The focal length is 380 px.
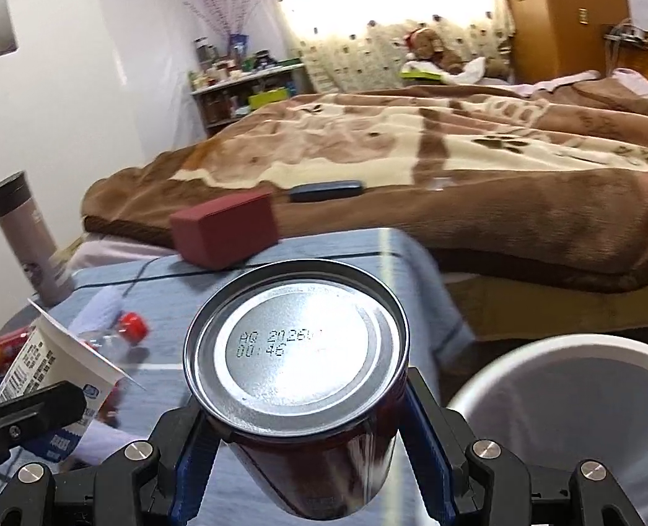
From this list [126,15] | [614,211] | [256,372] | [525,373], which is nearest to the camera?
[256,372]

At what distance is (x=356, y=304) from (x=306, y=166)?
827 mm

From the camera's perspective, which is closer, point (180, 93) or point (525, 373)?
point (525, 373)

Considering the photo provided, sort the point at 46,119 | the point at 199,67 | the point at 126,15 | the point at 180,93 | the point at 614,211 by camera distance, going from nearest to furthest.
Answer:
the point at 614,211, the point at 46,119, the point at 126,15, the point at 180,93, the point at 199,67

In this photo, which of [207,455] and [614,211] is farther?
[614,211]

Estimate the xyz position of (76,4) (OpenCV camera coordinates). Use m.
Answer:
(-1.132, -1.243, 1.197)

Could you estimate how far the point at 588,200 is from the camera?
1.679 ft

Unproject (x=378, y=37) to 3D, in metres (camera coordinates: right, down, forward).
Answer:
(0.379, -1.529, 2.247)

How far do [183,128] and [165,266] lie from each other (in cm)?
197.9

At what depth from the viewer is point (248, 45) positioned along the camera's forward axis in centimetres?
237.6

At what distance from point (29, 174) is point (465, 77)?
7.446ft

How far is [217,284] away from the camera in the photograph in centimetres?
41.3

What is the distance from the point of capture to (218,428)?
75 millimetres

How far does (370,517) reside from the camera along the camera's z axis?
0.565 feet

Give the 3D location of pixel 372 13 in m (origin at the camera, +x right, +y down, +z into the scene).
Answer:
(0.343, -1.681, 2.157)

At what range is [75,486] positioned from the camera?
5.9cm

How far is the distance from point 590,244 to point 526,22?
196.5 cm

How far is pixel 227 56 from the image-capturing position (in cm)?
238.3

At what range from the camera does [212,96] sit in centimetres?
232.1

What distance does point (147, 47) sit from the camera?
5.801ft

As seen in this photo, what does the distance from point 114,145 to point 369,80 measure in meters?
1.696

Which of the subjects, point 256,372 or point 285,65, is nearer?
point 256,372

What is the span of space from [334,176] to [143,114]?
152.2 centimetres
